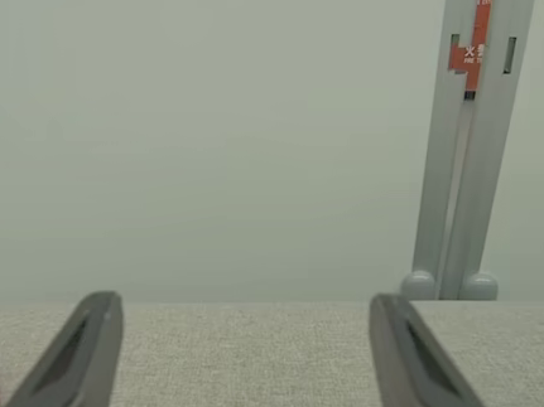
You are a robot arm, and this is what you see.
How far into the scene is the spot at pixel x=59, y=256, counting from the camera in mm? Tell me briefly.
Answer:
Looks like 703 millimeters.
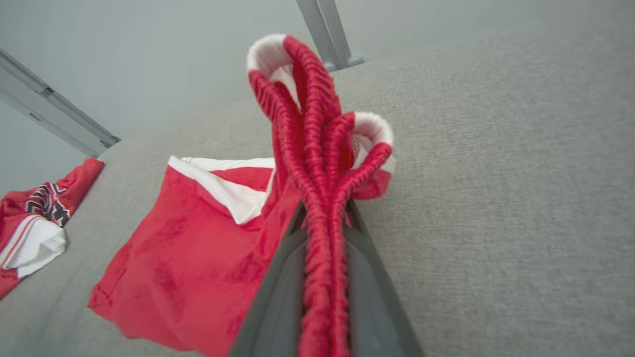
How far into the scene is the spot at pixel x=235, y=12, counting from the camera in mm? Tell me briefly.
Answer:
Looks like 548 millimeters.
